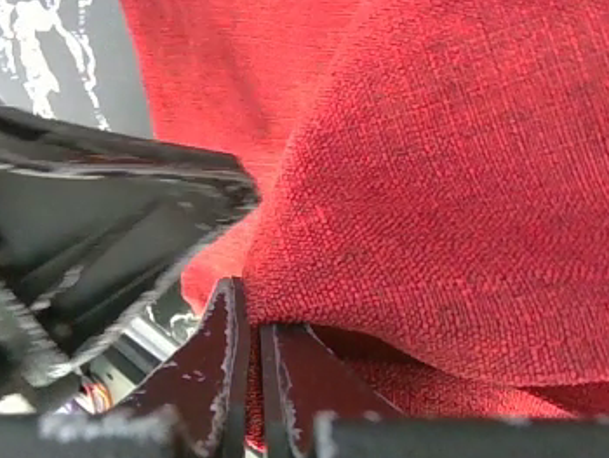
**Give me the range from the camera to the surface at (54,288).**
Close to 18.6 cm.

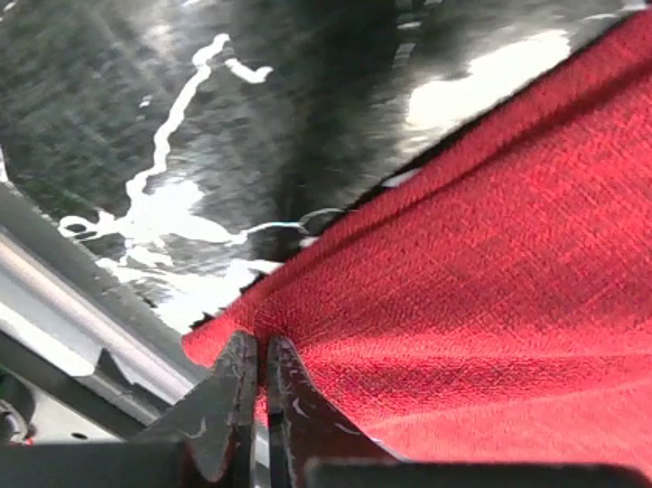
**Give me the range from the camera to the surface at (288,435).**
Close to 8.3 cm.

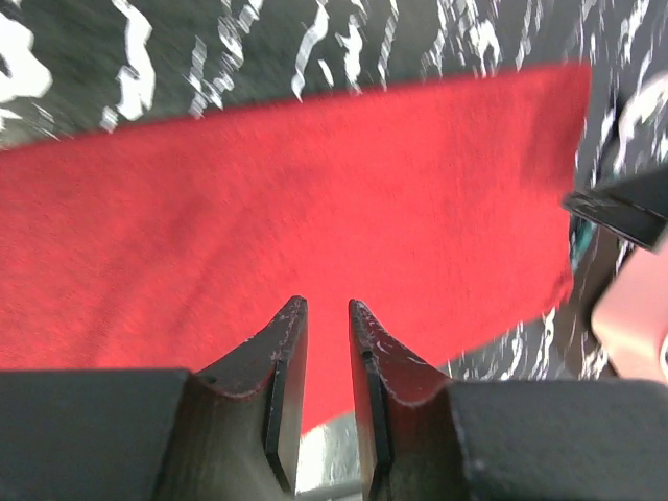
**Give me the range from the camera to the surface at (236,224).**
Close to 25.6 cm.

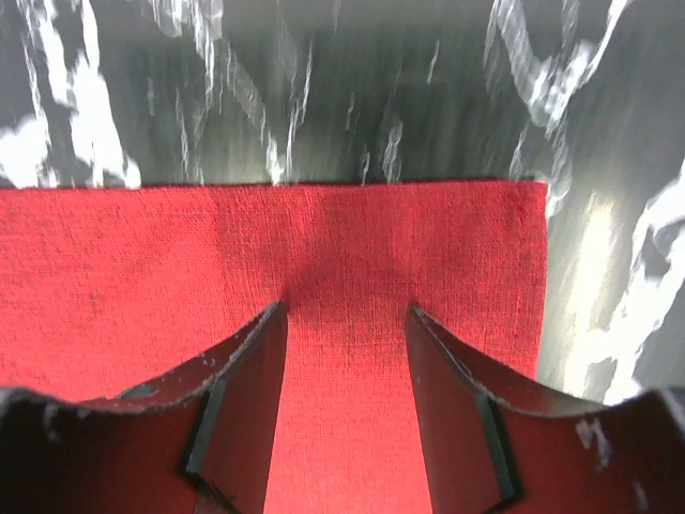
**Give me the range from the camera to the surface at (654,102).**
Close to 12.1 cm.

